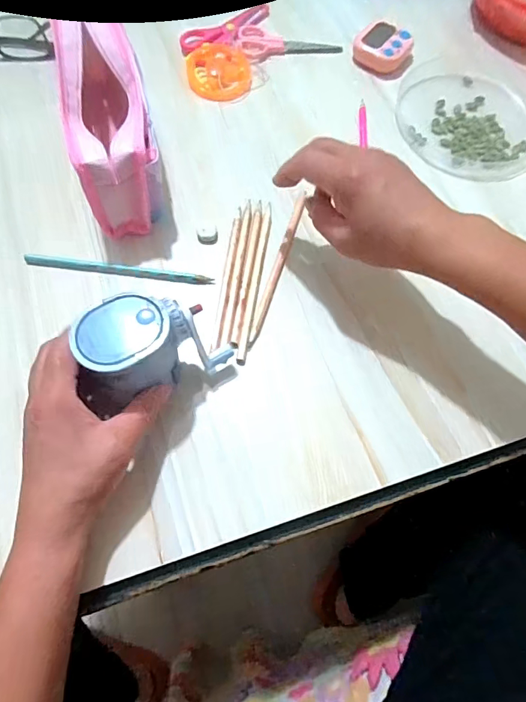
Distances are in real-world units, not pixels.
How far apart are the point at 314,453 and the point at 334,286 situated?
14.4 centimetres

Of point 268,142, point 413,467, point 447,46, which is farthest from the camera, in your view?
point 447,46

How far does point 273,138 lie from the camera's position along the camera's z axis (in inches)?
17.95

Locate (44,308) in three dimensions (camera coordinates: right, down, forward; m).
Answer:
(-0.180, -0.035, 0.368)

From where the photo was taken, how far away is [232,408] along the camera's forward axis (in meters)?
0.34

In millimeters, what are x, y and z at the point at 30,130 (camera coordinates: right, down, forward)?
(-232, -220, 447)

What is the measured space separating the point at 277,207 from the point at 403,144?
0.509 ft

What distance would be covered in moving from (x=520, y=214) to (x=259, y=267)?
0.840 feet

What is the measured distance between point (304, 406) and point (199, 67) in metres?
0.38

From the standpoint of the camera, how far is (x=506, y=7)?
500 millimetres

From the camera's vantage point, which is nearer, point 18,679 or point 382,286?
point 18,679

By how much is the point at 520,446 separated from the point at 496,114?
357mm

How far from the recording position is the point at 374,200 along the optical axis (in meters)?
0.29

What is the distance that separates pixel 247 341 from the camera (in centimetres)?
36.0

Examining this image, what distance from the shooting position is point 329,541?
0.84m

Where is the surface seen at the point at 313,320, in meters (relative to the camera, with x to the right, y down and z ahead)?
(0.042, -0.026, 0.374)

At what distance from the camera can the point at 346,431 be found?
13.39 inches

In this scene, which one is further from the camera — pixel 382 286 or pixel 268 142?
pixel 268 142

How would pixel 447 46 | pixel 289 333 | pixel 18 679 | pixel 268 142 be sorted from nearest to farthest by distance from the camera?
pixel 18 679, pixel 289 333, pixel 268 142, pixel 447 46

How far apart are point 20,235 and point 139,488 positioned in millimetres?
245

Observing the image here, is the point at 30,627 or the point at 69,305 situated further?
the point at 69,305

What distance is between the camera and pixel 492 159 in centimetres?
45.3

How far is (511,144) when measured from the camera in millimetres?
463
